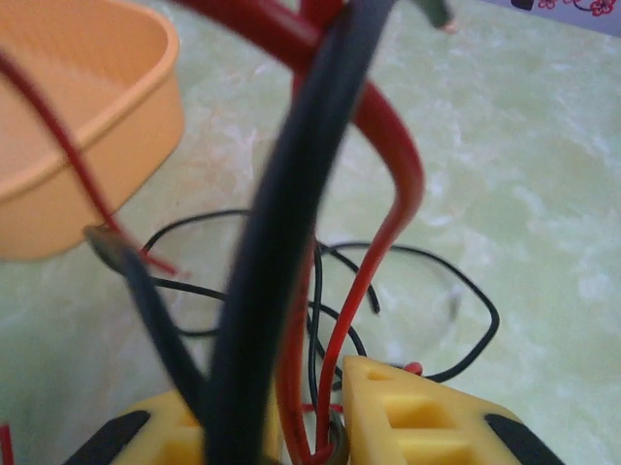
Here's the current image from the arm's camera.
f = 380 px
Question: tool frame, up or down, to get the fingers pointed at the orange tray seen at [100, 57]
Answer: Up.

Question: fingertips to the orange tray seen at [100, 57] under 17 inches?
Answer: Yes.

